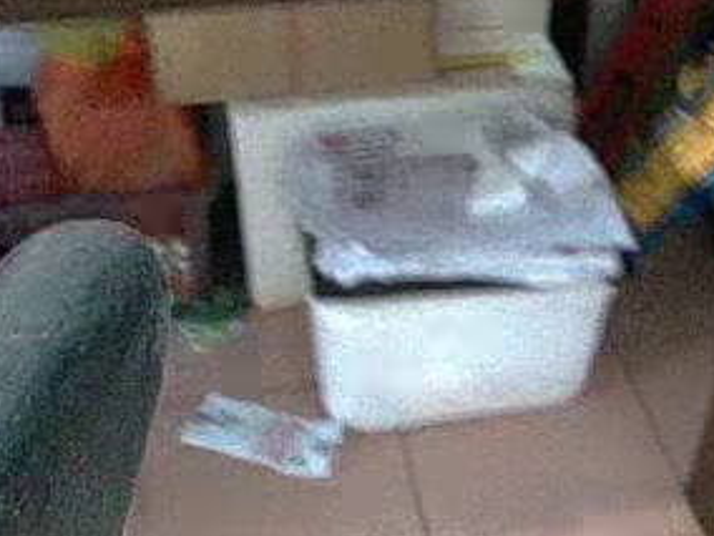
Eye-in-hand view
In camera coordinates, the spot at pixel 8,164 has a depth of 1087 millimetres.
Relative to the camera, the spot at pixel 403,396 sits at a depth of 1039 millimetres.
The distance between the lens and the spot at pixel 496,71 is 1075 millimetres.
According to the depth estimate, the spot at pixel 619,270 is 924 millimetres from the camera.
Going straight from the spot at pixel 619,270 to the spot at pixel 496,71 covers 275 millimetres.
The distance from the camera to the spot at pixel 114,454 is 88 millimetres.
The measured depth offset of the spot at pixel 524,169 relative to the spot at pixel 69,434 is 892 millimetres.
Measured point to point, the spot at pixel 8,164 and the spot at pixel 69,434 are 1072 millimetres apart.
